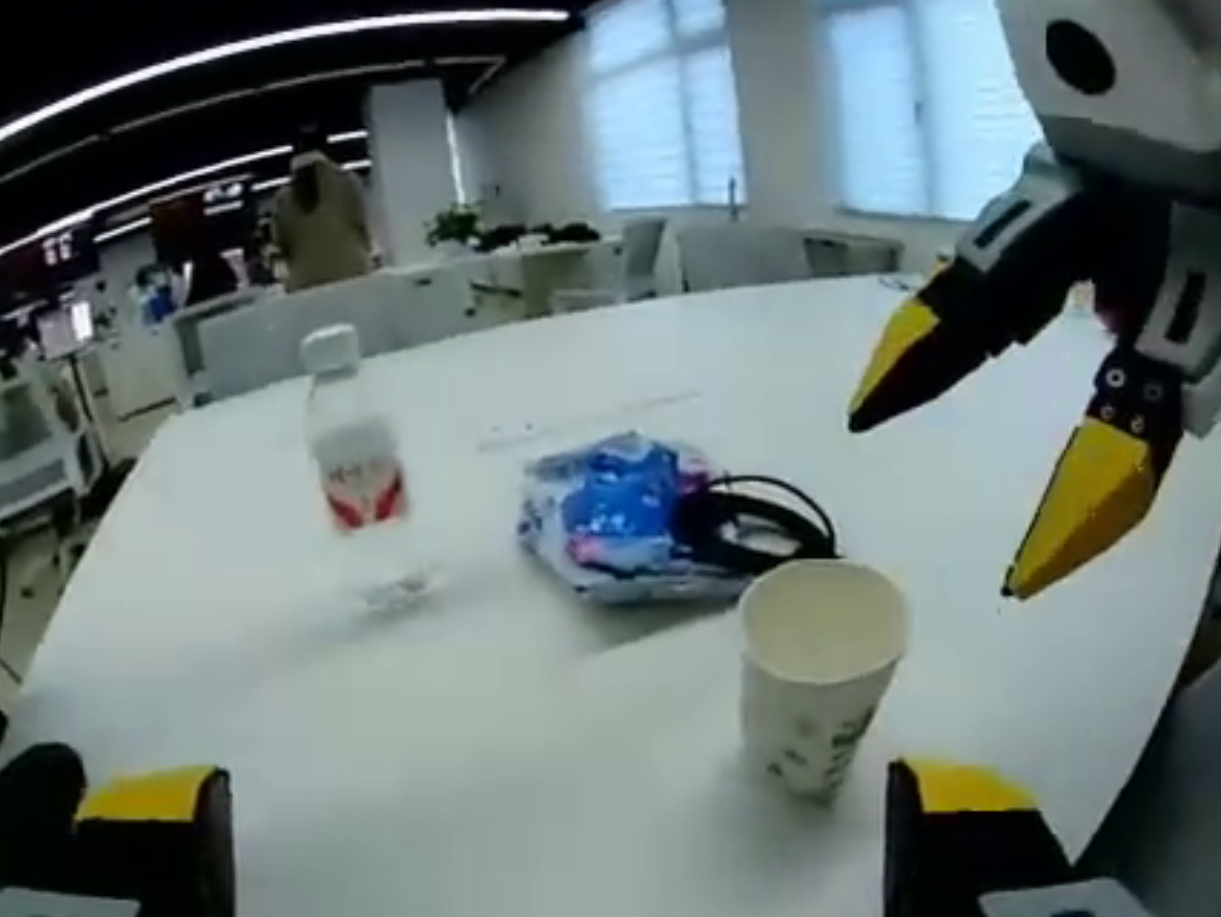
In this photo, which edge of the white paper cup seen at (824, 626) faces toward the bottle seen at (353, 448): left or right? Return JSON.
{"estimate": "left"}
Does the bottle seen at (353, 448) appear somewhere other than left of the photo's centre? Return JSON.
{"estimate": "no"}
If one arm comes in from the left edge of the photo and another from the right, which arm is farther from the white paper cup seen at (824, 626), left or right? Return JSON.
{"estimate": "left"}
